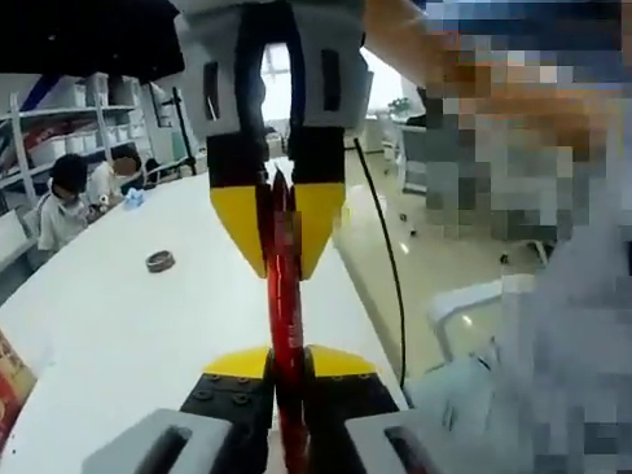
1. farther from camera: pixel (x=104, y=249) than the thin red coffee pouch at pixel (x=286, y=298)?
Yes
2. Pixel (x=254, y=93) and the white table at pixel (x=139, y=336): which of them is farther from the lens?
The white table at pixel (x=139, y=336)
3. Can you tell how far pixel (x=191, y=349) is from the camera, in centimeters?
37.3 cm
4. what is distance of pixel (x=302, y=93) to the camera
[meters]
0.099 m
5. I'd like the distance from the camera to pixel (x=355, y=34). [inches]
3.4 in
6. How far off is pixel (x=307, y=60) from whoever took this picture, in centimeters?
9.3 cm
